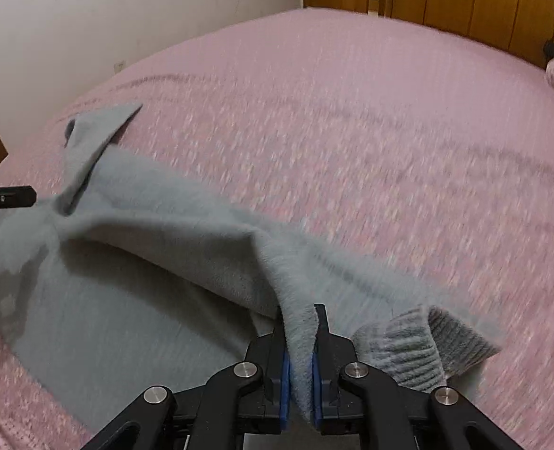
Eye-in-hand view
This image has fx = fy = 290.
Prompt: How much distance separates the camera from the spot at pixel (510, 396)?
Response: Roughly 0.122 m.

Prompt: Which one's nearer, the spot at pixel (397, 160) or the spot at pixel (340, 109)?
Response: Should be the spot at pixel (397, 160).

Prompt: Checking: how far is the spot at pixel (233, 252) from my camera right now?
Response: 0.159 m from the camera.

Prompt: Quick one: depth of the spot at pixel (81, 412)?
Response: I'd estimate 0.135 m.

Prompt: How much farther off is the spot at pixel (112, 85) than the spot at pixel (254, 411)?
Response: Around 0.464 m deeper.

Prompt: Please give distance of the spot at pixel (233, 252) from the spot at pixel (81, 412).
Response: It's about 0.163 m.

